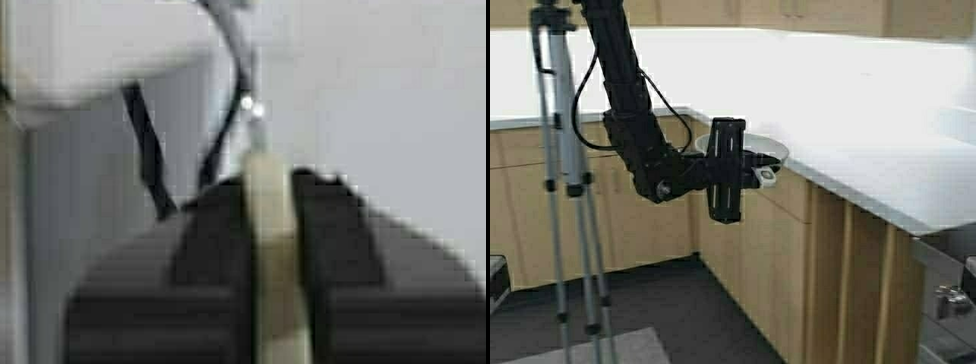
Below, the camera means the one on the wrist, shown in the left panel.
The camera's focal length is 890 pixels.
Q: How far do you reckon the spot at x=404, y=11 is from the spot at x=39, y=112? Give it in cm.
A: Roughly 68.2 cm
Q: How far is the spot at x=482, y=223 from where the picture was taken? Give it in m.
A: Roughly 1.111 m
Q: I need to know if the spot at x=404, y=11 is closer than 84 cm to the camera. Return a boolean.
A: False
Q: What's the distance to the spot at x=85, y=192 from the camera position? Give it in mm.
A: Roughly 541 mm
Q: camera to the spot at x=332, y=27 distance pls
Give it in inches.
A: Roughly 42.5 in
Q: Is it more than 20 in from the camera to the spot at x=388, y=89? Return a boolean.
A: True
